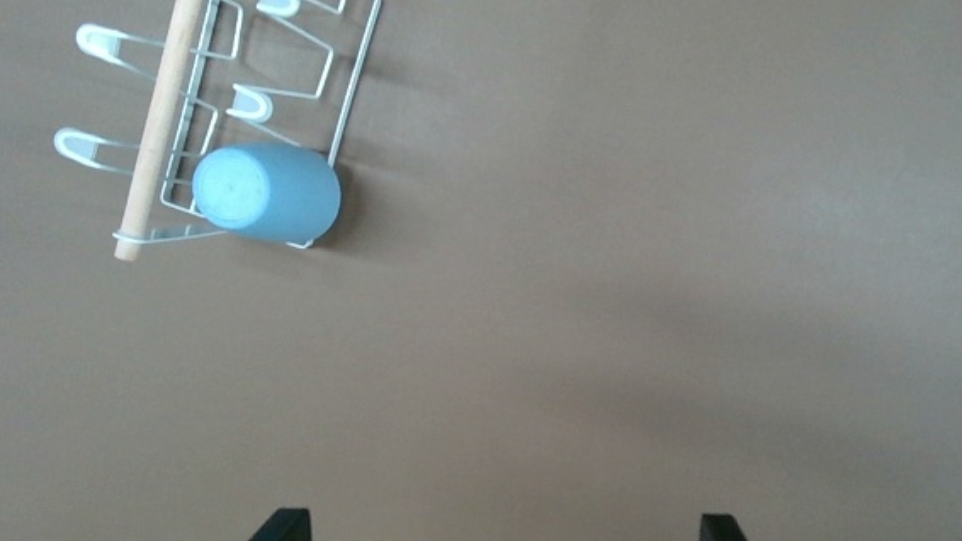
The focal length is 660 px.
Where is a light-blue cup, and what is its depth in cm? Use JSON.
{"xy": [272, 191], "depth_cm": 43.5}
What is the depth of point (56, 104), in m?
0.558
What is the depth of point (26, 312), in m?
0.588
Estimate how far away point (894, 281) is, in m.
0.619
